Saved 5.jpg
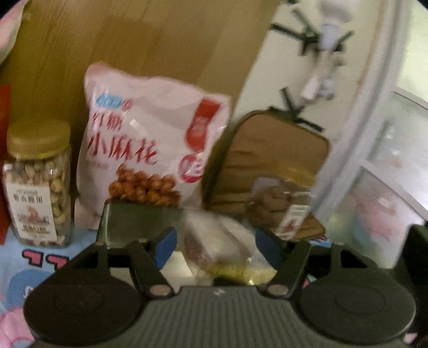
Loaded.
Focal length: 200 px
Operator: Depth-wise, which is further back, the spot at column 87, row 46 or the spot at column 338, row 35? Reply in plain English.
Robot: Of the spot at column 87, row 46 and the spot at column 338, row 35, the more remote from the camera is the spot at column 338, row 35.
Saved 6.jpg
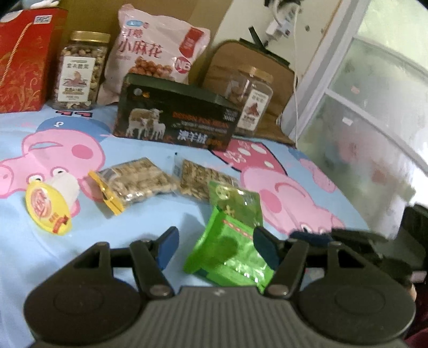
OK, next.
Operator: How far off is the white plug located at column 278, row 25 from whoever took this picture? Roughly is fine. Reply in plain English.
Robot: From the lens, the white plug located at column 278, row 25 is about 412 millimetres away.
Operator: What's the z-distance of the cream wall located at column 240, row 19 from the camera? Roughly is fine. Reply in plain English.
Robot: The distance from the camera to the cream wall located at column 240, row 19 is 409 millimetres.
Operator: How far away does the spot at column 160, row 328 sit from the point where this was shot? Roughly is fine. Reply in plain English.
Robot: Looking through the camera, the spot at column 160, row 328 is about 42 millimetres away.
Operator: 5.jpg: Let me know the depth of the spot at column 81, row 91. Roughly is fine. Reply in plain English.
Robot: The scene depth at the spot at column 81, row 91 is 208 millimetres.
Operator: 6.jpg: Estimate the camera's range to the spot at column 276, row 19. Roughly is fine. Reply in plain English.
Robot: The scene depth at the spot at column 276, row 19 is 379 millimetres.
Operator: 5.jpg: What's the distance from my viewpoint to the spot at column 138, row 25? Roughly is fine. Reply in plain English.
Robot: The spot at column 138, row 25 sits 194 millimetres from the camera.
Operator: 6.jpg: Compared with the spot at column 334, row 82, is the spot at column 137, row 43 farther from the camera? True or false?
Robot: False.
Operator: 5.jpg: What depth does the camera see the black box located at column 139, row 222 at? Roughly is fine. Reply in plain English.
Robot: In camera coordinates, the black box located at column 139, row 222 has a depth of 206 millimetres.
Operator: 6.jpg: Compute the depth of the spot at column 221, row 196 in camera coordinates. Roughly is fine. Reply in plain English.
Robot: The range from the camera to the spot at column 221, row 196 is 218 millimetres.
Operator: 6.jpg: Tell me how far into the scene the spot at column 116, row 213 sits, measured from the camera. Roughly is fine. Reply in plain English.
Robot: The spot at column 116, row 213 has a depth from the camera of 153 millimetres.
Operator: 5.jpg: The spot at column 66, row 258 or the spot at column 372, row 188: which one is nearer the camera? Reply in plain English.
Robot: In the comparison between the spot at column 66, row 258 and the spot at column 372, row 188, the closer to the camera is the spot at column 66, row 258.
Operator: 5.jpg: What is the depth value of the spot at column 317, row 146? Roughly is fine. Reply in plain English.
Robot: The distance between the lens and the spot at column 317, row 146 is 497 millimetres.
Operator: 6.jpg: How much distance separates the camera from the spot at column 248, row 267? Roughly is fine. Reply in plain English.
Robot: The distance between the lens and the spot at column 248, row 267 is 152 millimetres.
